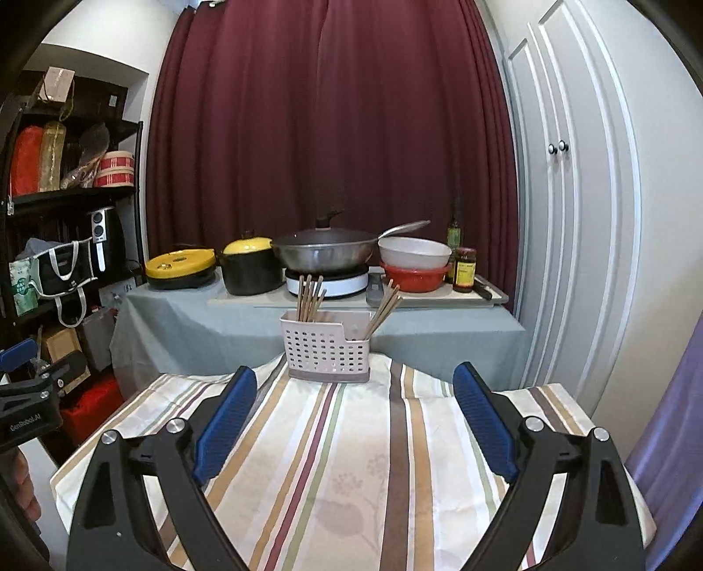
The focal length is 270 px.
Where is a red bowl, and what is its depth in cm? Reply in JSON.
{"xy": [411, 280], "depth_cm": 72.8}
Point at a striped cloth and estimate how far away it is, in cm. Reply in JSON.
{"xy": [374, 475], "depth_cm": 30.5}
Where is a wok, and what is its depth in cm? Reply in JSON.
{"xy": [318, 251], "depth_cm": 66.9}
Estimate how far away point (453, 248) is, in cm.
79.7
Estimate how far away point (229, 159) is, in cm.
104.3
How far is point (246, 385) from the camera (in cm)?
10.1
